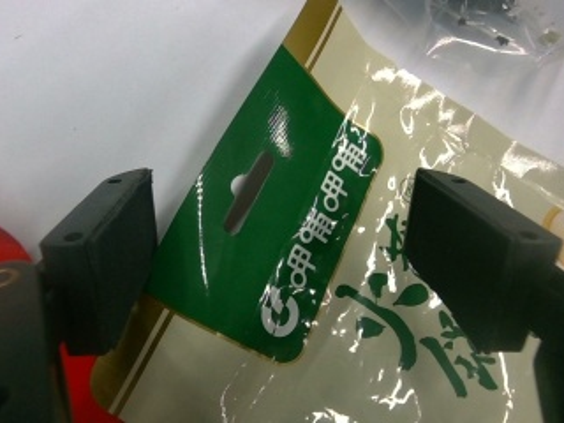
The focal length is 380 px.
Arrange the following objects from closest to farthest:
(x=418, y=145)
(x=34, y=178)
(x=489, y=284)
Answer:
(x=489, y=284) < (x=34, y=178) < (x=418, y=145)

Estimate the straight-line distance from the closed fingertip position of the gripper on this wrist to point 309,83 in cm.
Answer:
3.4

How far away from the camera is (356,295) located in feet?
0.378

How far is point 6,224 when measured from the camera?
0.096 m

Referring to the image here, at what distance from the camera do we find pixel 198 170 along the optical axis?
114mm

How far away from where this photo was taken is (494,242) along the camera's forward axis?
76 millimetres

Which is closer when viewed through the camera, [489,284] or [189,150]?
[489,284]

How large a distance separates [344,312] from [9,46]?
0.415ft

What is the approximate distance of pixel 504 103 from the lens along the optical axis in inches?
5.98

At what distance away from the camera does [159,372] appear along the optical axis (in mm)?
93

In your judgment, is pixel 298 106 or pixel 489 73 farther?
pixel 489 73

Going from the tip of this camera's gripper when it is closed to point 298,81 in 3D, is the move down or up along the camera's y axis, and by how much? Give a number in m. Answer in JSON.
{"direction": "up", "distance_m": 0.032}

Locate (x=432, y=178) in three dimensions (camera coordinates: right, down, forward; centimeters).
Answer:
(3.7, -0.8, 9.7)

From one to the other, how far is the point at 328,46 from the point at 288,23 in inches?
1.13

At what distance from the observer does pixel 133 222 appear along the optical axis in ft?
0.263

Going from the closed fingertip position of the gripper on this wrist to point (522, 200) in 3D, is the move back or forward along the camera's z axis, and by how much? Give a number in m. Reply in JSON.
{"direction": "forward", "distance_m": 0.034}

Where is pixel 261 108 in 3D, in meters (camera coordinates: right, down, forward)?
(-0.006, -0.028, 0.104)

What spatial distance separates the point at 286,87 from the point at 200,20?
4.6 centimetres

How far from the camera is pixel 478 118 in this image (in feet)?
0.480

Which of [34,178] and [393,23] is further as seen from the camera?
[393,23]

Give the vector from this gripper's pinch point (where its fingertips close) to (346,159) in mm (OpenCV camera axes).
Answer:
(21, -11, 11)

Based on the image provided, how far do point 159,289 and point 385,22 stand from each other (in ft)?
0.416

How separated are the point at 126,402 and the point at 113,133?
0.240ft

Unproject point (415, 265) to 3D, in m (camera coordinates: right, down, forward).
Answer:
(0.036, 0.015, 0.106)

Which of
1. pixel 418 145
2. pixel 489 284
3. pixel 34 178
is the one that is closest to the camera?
pixel 489 284

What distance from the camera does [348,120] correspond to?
12.3 centimetres

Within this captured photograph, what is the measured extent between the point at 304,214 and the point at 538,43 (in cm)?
10.9
